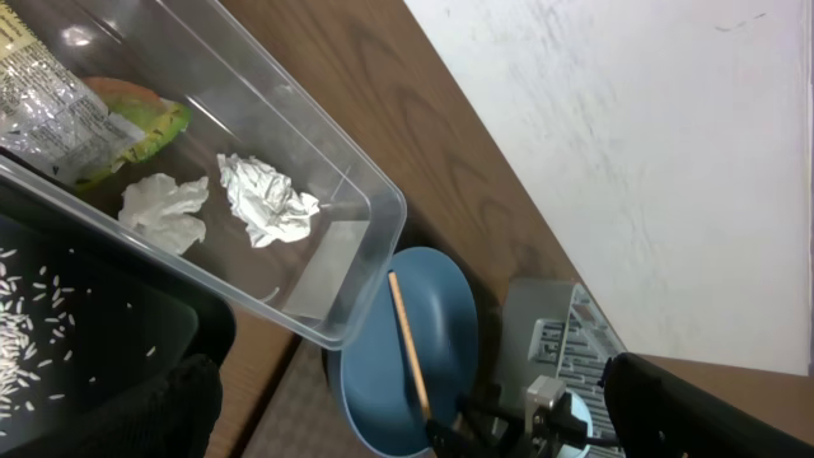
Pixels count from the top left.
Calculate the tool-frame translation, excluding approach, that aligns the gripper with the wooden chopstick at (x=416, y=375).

right 0.7 cm, down 26.0 cm

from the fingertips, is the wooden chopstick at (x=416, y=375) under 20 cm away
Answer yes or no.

no

